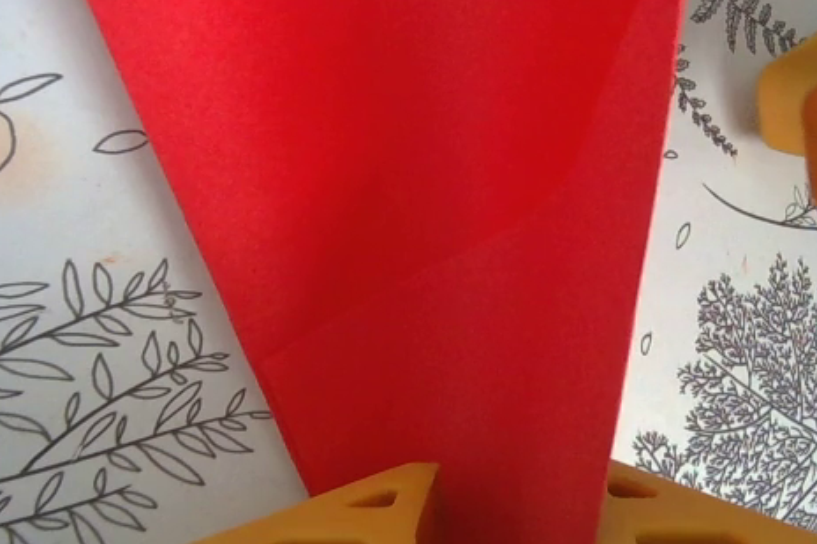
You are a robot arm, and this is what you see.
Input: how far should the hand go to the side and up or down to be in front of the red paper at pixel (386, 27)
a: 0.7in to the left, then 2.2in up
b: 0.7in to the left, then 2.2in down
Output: a: 0.7in to the left, then 2.2in up
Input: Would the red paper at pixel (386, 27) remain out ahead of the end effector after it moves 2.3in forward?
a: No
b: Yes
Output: a: No
